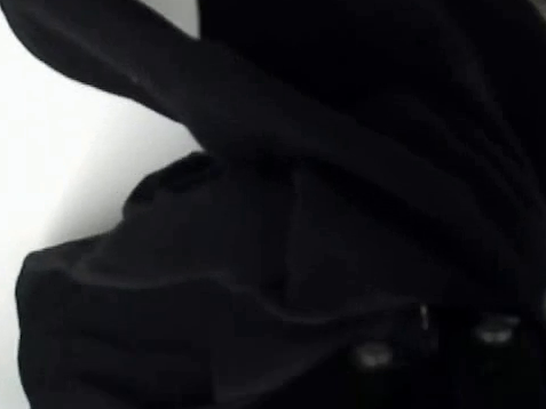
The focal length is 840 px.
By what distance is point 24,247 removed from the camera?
0.486 m

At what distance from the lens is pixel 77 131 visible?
47.5 centimetres

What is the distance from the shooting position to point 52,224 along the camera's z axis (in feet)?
1.588

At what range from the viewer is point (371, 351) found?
119 millimetres

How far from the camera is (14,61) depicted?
0.468 meters

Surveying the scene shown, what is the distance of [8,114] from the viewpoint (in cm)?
47.3

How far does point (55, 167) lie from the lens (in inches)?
18.84

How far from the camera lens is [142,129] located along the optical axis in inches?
18.67
